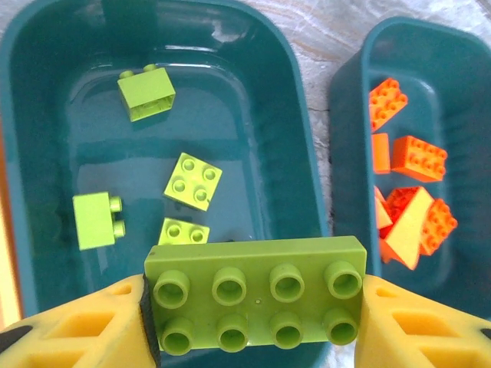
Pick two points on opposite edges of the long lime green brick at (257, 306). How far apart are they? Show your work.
True size ≈ 3.2 cm
Edges: (254, 241), (259, 345)
Size in the image = √((259 - 254)² + (345 - 241)²) = 104 px
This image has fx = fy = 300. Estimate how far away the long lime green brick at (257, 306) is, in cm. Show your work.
Distance = focal length × true size / size in the image = 300 × 3.2 / 104 = 9.2 cm
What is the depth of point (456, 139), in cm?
30.6
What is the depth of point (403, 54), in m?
0.27
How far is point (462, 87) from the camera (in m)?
0.29
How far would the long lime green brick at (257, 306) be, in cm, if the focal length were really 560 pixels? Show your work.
Distance = focal length × true size / size in the image = 560 × 3.2 / 104 = 17.2 cm
